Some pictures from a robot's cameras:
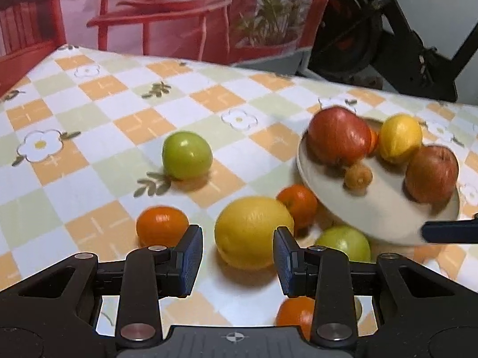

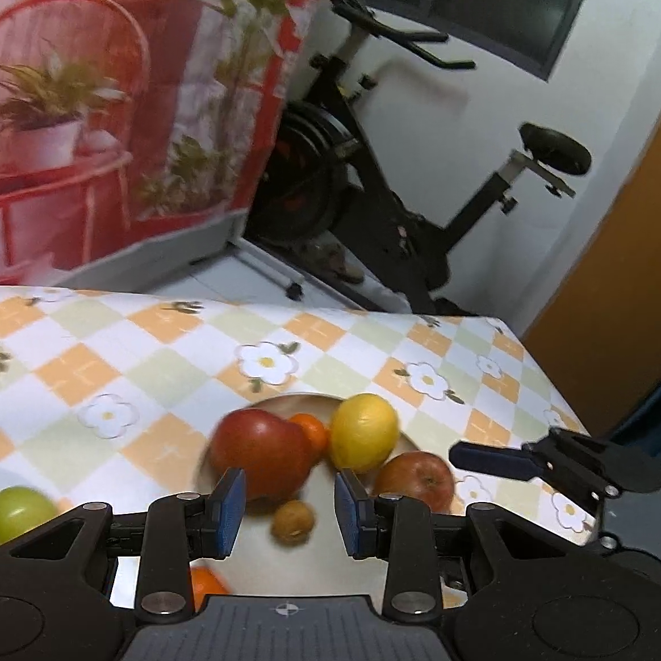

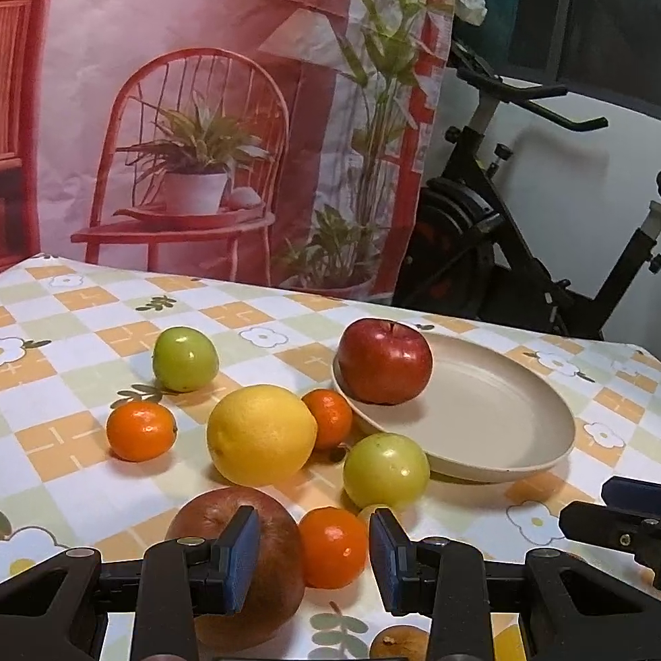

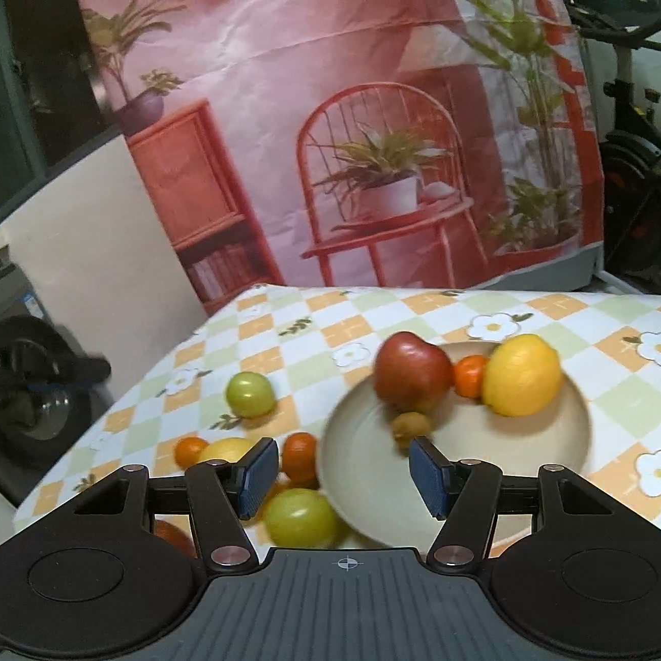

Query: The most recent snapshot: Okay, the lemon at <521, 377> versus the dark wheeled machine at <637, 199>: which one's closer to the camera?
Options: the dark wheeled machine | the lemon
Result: the lemon
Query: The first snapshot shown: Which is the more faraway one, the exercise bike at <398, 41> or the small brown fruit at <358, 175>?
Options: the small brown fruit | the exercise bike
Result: the exercise bike
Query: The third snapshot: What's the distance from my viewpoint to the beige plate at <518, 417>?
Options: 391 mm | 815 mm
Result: 391 mm
